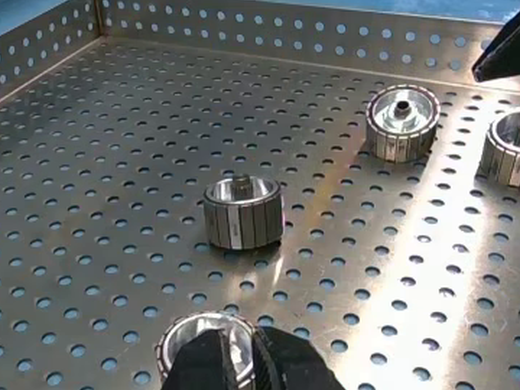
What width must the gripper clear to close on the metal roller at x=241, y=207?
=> About 0.034 m across.
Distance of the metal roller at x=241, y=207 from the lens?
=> Depth: 0.238 m.
